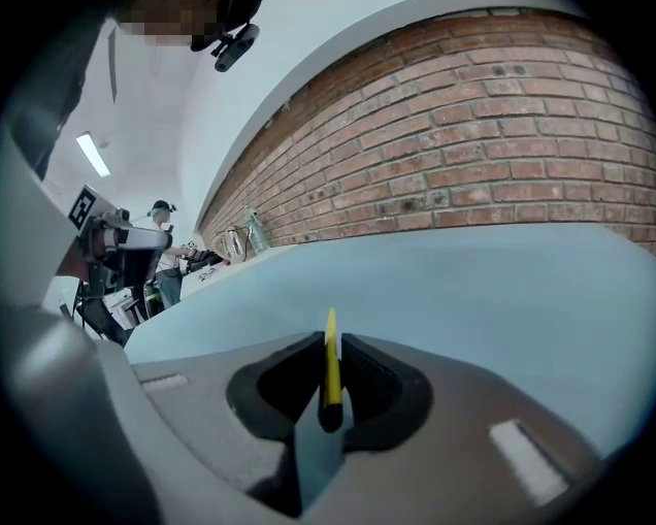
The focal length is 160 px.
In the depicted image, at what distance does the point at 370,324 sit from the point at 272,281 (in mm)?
314

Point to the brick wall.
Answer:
[493,154]

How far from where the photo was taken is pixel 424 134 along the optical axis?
31.6 cm

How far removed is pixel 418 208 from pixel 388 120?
0.953 feet

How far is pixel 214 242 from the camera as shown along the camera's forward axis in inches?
29.23

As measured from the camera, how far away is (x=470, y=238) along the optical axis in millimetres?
283

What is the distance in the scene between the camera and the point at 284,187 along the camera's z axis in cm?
73.5

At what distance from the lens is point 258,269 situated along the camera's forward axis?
1.856 feet

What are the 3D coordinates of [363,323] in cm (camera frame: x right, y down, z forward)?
(4.4, 7.6, 18.5)

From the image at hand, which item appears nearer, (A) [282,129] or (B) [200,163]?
(A) [282,129]

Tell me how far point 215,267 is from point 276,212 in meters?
0.487

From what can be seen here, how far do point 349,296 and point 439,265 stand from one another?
170mm

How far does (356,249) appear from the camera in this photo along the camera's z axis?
46.5 cm

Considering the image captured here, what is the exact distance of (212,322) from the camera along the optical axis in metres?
0.283

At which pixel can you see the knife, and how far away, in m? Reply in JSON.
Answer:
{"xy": [330, 372], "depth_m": 0.093}

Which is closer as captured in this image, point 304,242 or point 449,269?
point 449,269

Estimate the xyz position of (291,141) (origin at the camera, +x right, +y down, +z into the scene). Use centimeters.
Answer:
(-16.9, -54.6, 59.4)

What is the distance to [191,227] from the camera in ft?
8.585

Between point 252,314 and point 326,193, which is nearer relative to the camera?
point 252,314
